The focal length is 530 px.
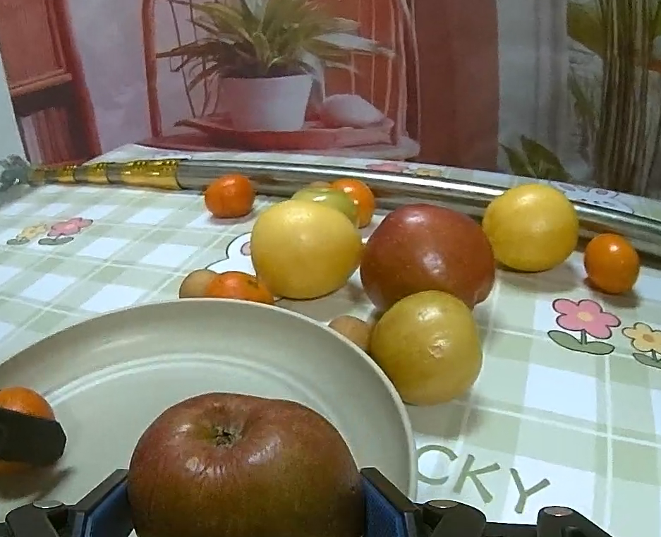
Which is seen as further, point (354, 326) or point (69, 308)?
point (69, 308)

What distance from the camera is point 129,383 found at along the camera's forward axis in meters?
0.232

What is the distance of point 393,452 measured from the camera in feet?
0.579

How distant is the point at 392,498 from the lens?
111 mm

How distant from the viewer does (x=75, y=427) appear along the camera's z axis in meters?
0.208

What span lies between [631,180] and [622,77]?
0.145 meters

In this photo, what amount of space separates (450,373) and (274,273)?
11.7 centimetres

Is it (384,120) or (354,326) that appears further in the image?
(384,120)

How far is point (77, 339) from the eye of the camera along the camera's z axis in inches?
9.43

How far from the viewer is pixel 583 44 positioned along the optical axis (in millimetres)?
598

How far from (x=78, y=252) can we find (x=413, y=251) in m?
0.275

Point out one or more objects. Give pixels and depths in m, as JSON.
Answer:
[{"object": "dark red apple", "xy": [244, 494], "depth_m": 0.103}]

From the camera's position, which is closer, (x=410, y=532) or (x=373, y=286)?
(x=410, y=532)

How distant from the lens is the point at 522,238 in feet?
1.005

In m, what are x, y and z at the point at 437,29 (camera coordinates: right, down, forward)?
(0.152, -0.323, 0.653)

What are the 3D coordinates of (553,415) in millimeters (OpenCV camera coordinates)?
(102, 62, 217)

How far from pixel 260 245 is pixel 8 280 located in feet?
0.721

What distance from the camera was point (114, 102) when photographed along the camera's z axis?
32.60 inches
